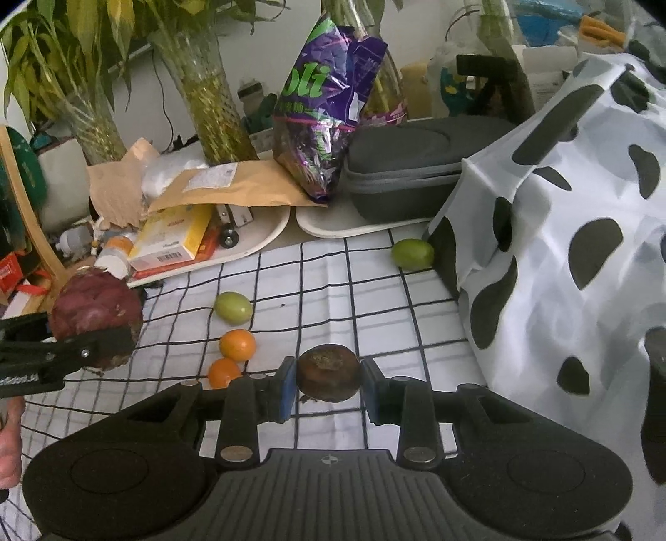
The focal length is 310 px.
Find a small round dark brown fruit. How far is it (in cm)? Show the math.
Pixel: (329, 371)
Endpoints: (328, 344), (328, 402)
Size in pixels = 402 - 344 = 58 px
True size ≈ 2.7 cm
Distance from the camera = focal length * true size / size in pixels = 310 * 2.7 / 58 = 14.4 cm
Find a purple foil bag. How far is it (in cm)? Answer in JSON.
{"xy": [325, 108], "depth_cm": 30.0}
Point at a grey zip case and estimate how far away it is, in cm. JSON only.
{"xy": [408, 175], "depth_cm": 25.5}
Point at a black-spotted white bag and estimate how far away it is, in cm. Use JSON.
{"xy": [562, 250], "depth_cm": 15.7}
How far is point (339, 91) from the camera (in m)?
0.292
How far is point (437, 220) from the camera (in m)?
0.267
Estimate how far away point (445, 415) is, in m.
0.084
